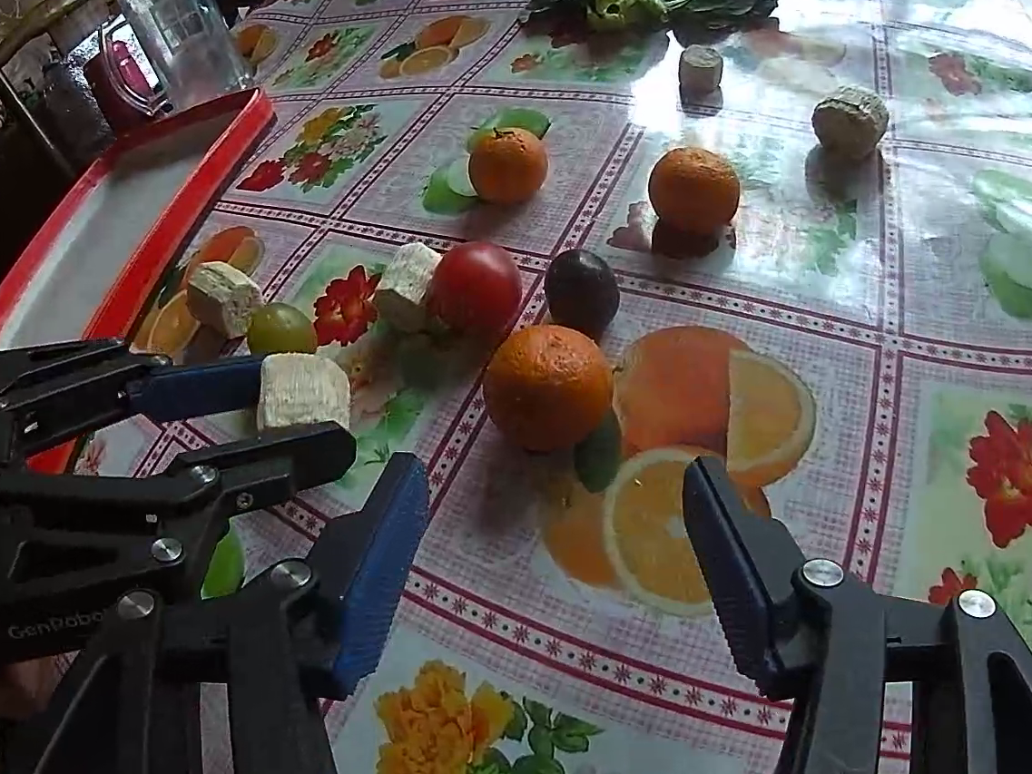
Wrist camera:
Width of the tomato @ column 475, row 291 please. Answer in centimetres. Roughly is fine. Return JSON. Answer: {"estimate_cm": 3}
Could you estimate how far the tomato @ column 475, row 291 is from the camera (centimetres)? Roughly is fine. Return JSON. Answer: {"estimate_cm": 18}
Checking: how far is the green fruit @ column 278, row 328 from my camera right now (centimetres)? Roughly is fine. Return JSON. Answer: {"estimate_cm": 19}
